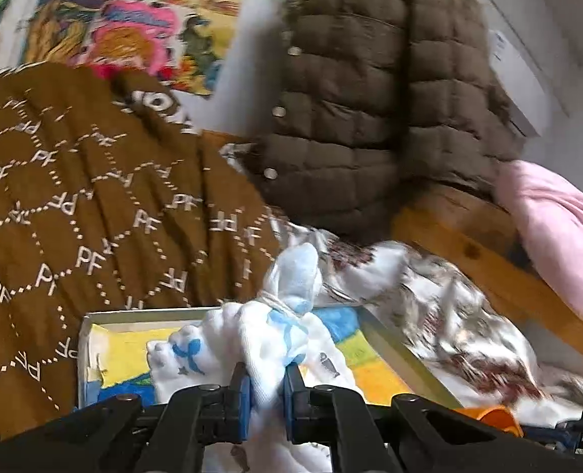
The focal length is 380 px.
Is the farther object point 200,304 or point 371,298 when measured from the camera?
point 371,298

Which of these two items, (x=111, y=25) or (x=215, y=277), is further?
(x=111, y=25)

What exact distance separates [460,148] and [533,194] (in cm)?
14.6

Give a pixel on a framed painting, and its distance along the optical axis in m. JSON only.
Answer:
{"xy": [120, 361], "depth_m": 0.342}

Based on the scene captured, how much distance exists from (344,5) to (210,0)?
0.392 m

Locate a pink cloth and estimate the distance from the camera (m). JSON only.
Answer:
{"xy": [566, 231], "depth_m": 0.467}

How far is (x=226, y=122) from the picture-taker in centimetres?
102.8

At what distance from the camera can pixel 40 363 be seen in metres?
0.271

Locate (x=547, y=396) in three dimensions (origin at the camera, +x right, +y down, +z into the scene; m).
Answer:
(0.318, 0.181, 0.351)

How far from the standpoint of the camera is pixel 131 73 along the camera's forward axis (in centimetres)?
59.1

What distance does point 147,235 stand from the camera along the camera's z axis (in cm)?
42.5

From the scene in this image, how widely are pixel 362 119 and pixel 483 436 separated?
723 mm

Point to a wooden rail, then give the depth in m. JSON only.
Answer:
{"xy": [489, 245], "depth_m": 0.586}

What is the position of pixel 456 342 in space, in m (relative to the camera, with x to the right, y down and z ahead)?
(0.251, 0.153, 0.514)

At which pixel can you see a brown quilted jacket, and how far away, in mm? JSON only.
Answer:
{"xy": [374, 100], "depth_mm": 707}

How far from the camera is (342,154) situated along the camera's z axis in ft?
2.393

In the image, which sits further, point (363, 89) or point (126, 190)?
point (363, 89)

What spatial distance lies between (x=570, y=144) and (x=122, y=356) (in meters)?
3.269

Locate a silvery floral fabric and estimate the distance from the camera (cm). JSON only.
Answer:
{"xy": [438, 316], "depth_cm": 53.9}

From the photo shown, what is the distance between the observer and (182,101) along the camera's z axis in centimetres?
94.0

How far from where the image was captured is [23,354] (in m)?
0.252

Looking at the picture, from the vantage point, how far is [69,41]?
711 mm
